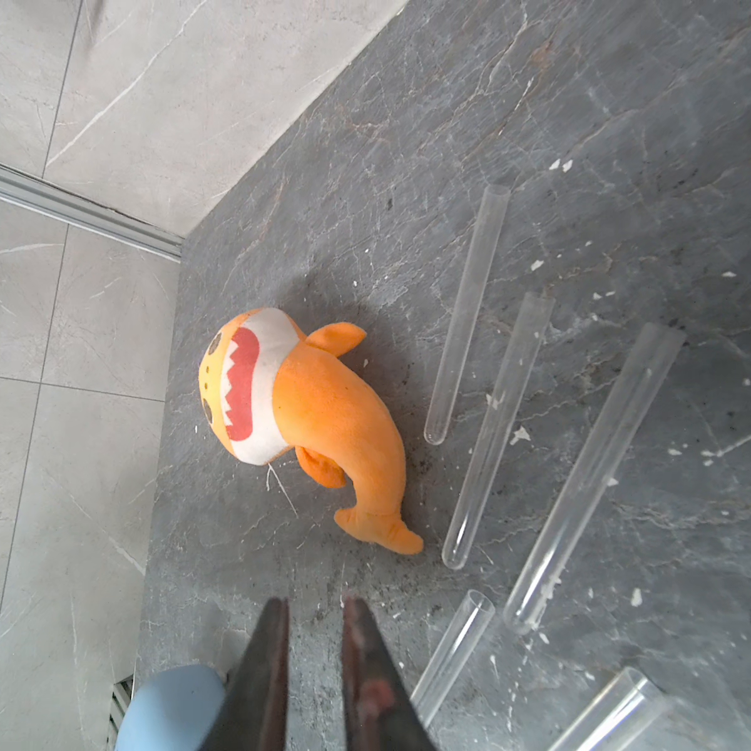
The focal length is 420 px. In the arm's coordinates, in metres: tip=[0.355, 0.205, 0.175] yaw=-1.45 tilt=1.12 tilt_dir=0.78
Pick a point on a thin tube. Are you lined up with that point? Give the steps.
Thin tube: pixel (494, 204)
Going straight down, the gripper lands at: (600, 576)
Error right in the picture ≈ -0.016 m
Error up in the picture ≈ 0.191 m
Picture right, in the arm's axes = (cos(yaw), sin(yaw)) = (cos(-1.45), sin(-1.45)) = (0.121, -0.993)
Picture up, in the arm's axes = (-sin(yaw), cos(yaw)) = (0.993, 0.121)
Move = error right × picture right + error up × picture up = -0.016 × (0.121, -0.993) + 0.191 × (0.993, 0.121) = (0.188, 0.039) m
Goal = tip + move = (0.355, 0.205) + (0.188, 0.039) = (0.543, 0.244) m
Distance to move = √(0.188² + 0.039²) = 0.192 m
Lined up (within 0.02 m)? 0.192 ≥ 0.02, so no
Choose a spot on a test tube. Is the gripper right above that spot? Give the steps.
Test tube: pixel (656, 348)
Going straight down, the gripper lands at: (600, 576)
Error right in the picture ≈ 0.042 m
Error up in the picture ≈ 0.088 m
Picture right, in the arm's axes = (cos(yaw), sin(yaw)) = (cos(-1.45), sin(-1.45)) = (0.121, -0.993)
Picture up, in the arm's axes = (-sin(yaw), cos(yaw)) = (0.993, 0.121)
Move = error right × picture right + error up × picture up = 0.042 × (0.121, -0.993) + 0.088 × (0.993, 0.121) = (0.092, -0.031) m
Goal = tip + move = (0.355, 0.205) + (0.092, -0.031) = (0.447, 0.174) m
Distance to move = √(0.092² + (-0.031)²) = 0.097 m
Lined up (within 0.02 m)? 0.097 ≥ 0.02, so no
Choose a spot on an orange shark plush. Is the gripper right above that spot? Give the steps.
Orange shark plush: pixel (281, 395)
Going straight down, the gripper lands at: (600, 576)
Error right in the picture ≈ -0.155 m
Error up in the picture ≈ 0.099 m
Picture right, in the arm's axes = (cos(yaw), sin(yaw)) = (cos(-1.45), sin(-1.45)) = (0.121, -0.993)
Picture up, in the arm's axes = (-sin(yaw), cos(yaw)) = (0.993, 0.121)
Move = error right × picture right + error up × picture up = -0.155 × (0.121, -0.993) + 0.099 × (0.993, 0.121) = (0.080, 0.166) m
Goal = tip + move = (0.355, 0.205) + (0.080, 0.166) = (0.435, 0.371) m
Distance to move = √(0.080² + 0.166²) = 0.184 m
Lined up (within 0.02 m)? 0.184 ≥ 0.02, so no
